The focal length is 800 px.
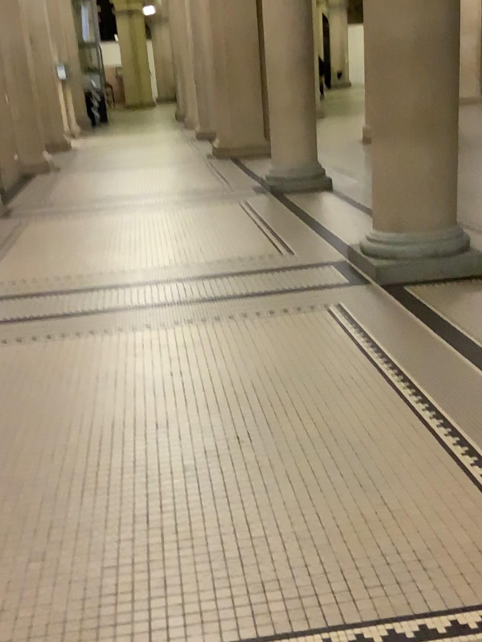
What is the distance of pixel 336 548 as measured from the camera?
230 centimetres

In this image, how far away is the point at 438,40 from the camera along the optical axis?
4.73 m

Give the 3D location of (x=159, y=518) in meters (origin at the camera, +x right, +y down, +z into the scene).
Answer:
(-0.26, 0.63, 2.53)

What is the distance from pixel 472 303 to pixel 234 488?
2.28 metres

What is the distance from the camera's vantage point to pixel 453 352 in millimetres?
3701

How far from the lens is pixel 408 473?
2.68m

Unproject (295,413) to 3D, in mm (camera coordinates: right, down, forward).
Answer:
(219, 373, 3218)

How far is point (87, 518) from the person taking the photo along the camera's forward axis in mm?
2562

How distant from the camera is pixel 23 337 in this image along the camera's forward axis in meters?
4.51

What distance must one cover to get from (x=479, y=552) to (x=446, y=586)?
19 cm

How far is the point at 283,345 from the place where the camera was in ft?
13.2

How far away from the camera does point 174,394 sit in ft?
11.5

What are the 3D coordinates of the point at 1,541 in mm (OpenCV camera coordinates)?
(-747, 687, 2470)

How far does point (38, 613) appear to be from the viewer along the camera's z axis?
2109 millimetres

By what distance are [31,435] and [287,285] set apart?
2.21 metres
